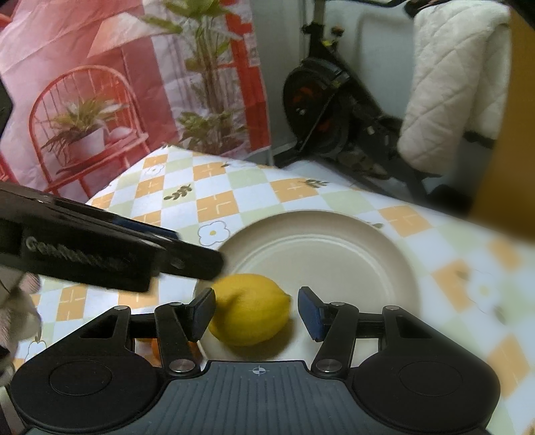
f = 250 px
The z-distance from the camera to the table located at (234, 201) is 34 cm.
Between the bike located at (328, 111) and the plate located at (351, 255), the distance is 95 cm.
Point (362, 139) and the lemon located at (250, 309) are 101 cm apart.
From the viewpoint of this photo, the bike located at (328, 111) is 97 cm away.
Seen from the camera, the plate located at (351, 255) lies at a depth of 24 cm.
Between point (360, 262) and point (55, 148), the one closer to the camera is point (360, 262).
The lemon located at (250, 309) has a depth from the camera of 14 cm.
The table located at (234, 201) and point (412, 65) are 104 cm apart.
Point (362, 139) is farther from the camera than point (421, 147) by 45 cm.
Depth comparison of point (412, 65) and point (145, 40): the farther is point (412, 65).
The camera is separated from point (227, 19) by 66 cm.
